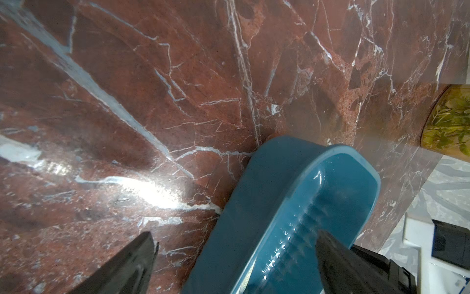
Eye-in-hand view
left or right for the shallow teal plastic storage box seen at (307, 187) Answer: It's right for the shallow teal plastic storage box seen at (307, 187).
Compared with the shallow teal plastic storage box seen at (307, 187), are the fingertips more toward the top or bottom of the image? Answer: The fingertips are nearer the bottom of the image than the shallow teal plastic storage box seen at (307, 187).
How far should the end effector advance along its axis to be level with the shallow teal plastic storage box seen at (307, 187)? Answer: 116 mm in the pointing direction.
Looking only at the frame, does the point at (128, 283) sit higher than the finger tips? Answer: No.
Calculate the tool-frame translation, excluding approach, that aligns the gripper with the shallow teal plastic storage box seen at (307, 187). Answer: The in-plane displacement from the gripper axis to the shallow teal plastic storage box seen at (307, 187) amounts to 101 mm right and 61 mm down.
